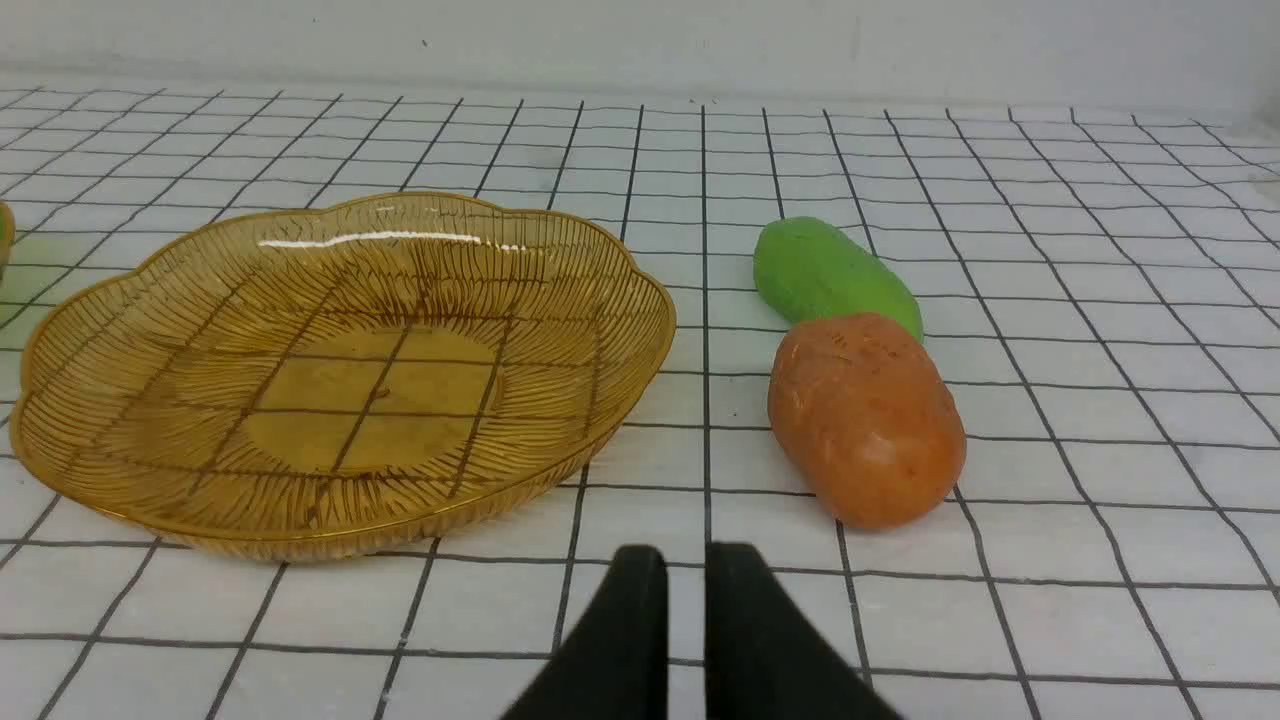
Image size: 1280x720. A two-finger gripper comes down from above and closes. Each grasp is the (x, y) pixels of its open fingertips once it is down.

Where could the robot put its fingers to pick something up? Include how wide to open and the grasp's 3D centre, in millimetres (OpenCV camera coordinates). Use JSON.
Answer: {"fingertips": [[749, 393], [982, 462]], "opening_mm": 88, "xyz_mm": [75, 19, 337]}

